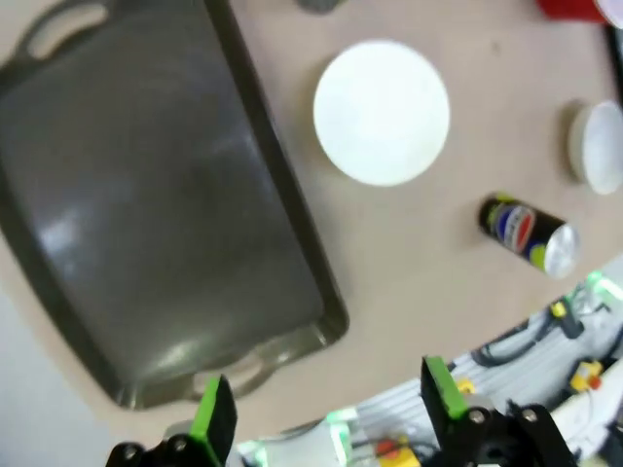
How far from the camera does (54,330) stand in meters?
0.315

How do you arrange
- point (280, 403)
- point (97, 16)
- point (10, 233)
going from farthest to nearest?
1. point (280, 403)
2. point (10, 233)
3. point (97, 16)

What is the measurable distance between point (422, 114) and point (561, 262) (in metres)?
0.179

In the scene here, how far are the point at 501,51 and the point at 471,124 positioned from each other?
0.095 meters

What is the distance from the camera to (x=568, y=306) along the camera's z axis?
589 millimetres

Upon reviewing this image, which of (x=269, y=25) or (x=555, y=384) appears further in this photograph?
(x=555, y=384)

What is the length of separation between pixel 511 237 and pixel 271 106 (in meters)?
0.251

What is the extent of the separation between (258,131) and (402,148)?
12.1 cm

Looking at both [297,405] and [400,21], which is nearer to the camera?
[400,21]

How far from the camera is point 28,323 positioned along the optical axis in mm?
306

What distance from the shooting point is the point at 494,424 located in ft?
0.279

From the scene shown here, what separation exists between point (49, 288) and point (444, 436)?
373 millimetres

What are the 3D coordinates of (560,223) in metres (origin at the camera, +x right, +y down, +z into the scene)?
(0.218, -0.014, 0.255)

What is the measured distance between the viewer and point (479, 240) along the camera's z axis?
0.370 meters

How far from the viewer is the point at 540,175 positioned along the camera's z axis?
358 millimetres

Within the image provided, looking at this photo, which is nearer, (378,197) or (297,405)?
(378,197)

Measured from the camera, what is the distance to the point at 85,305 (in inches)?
12.30

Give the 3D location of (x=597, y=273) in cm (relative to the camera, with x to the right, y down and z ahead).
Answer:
(66.0, 8.1, 62.2)

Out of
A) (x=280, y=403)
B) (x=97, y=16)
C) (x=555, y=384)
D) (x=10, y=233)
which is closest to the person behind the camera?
(x=97, y=16)

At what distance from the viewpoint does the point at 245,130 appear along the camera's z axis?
11.42 inches

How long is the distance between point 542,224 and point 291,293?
24.8 centimetres

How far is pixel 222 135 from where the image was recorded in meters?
0.288

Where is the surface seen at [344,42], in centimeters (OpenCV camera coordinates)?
(2.9, -17.4, 27.9)
